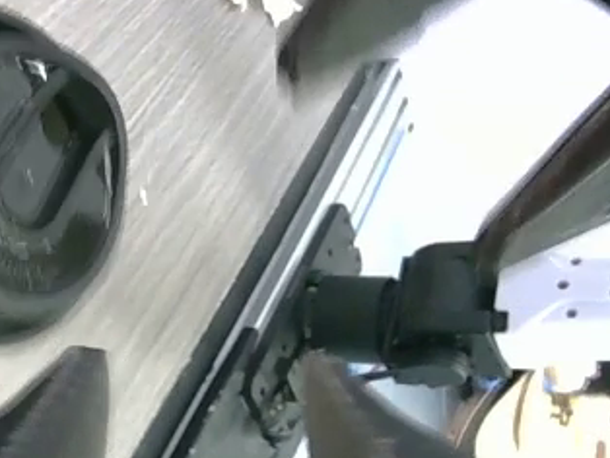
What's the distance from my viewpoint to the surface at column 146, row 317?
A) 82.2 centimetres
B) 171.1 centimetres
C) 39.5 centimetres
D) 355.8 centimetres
C
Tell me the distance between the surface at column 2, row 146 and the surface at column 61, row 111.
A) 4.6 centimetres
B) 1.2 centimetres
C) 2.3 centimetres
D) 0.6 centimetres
C
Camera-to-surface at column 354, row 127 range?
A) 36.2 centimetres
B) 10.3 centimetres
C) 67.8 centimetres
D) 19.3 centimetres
C
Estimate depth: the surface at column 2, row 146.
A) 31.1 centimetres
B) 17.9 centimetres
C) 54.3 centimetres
B
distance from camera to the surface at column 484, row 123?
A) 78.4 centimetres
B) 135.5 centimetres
A
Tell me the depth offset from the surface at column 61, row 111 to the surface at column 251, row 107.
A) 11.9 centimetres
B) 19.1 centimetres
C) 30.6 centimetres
C
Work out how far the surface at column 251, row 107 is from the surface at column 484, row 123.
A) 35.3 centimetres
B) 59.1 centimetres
A
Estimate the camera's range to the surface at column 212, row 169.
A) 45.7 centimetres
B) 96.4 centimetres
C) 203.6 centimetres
A
